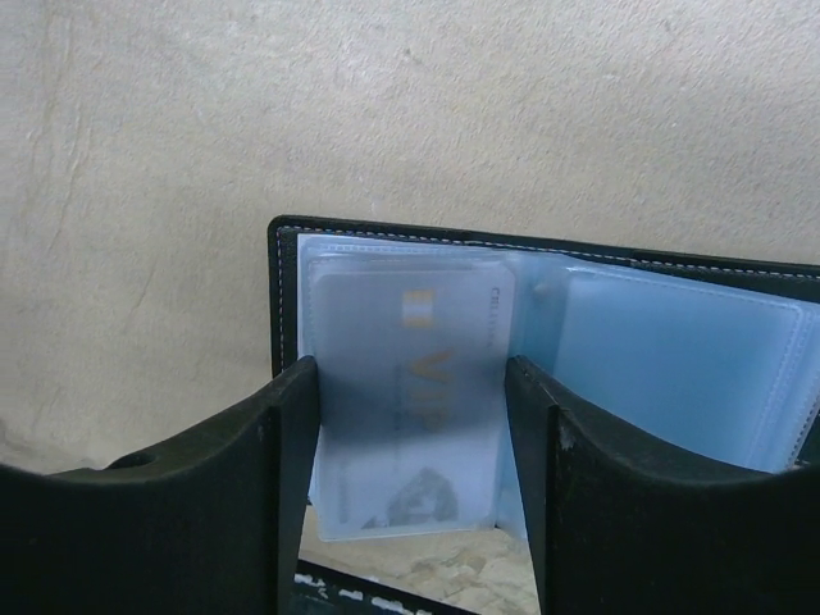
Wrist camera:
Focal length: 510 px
The gap from the gripper tips to the white VIP credit card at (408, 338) is around 1.6 cm.
Seen from the wrist camera, the card holder at (710, 365) is offset from the fingertips by 8.1 cm to the right.
